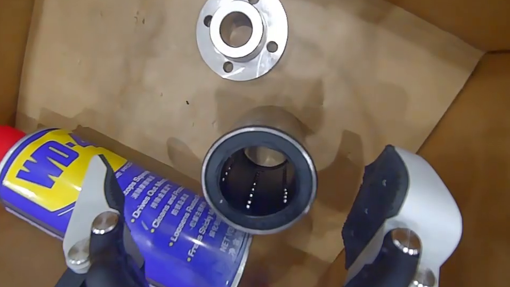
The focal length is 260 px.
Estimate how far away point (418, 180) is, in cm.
7.2
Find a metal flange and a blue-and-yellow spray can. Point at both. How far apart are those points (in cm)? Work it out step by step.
Metal flange: pixel (242, 30), depth ≈ 15.3 cm
Blue-and-yellow spray can: pixel (42, 171), depth ≈ 14.2 cm
Gap across the image ≈ 14.1 cm
Depth gap = 15.3 - 14.2 = 1.1 cm
Total distance = sqrt(gap across the image^2 + depth gap^2) = sqrt(14.1^2 + 1.1^2) = 14.1 cm
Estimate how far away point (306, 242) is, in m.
0.184
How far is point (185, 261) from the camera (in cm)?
13.4
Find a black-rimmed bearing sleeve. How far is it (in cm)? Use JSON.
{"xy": [258, 186], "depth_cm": 14.3}
